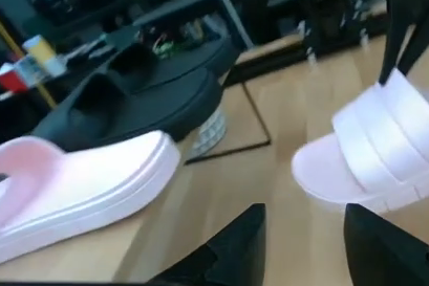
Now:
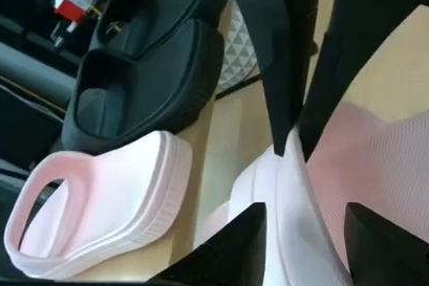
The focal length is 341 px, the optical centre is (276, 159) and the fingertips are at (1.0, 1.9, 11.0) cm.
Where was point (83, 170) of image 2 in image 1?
[39, 167]
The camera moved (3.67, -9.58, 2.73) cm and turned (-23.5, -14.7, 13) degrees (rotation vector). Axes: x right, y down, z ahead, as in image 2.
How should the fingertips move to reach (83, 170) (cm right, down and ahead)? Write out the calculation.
Match in image 1: (39, 167)
Lens distortion: small
Corrected for the turn = (39, 167) rotated by (23.5, 14.7, -13) degrees = (136, 71)
Shift in y = 71 - 170 = -99 px
Pixels from centre = 71 - 159 = -88 px
Depth = (focal length * move down - pixels from centre * move ahead) / shift = (341 * (-9.58) - (-88) * 2.73) / (-99) = (-3266.78 - (-240.24)) / (-99) = -3026.54 / (-99) = 30.6 cm
Right of the camera ~ -17.5 cm
Down from the camera ~ 0.9 cm
From the fingertips = (right, down, depth) - fingertips = (-17.5, 0.9, 30.6) - (1.0, 1.9, 11.0) = (-18.5, -1.0, 19.6) cm
Between the fingers? no
